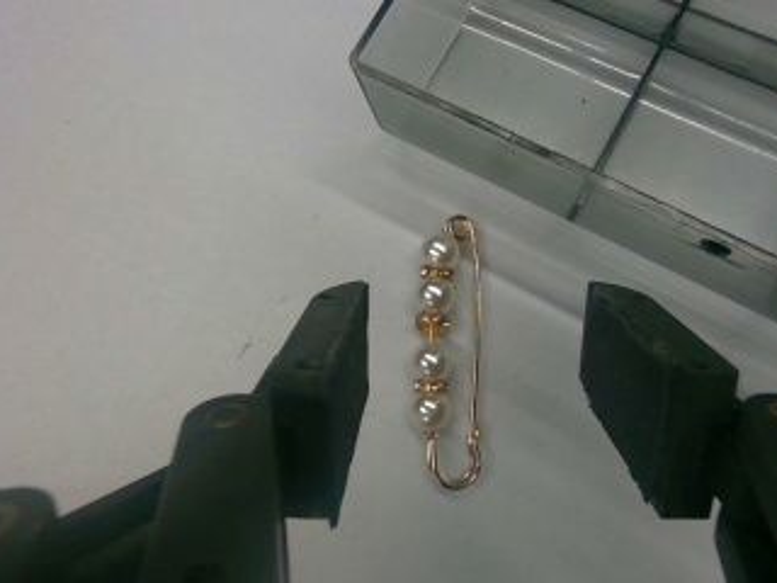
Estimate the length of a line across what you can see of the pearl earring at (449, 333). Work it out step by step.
Physical span: about 7.7 cm
Opposite edges: (449, 219), (449, 489)
Span in the image = 489 - 219 = 270 px
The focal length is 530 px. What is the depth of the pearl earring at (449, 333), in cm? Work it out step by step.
Distance = focal length * physical span / span in the image = 530 * 7.7 / 270 = 15.1 cm
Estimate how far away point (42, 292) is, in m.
0.17
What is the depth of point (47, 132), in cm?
18.3
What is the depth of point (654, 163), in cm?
15.4
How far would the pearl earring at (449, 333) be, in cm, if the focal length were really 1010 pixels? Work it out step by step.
Distance = focal length * physical span / span in the image = 1010 * 7.7 / 270 = 28.8 cm
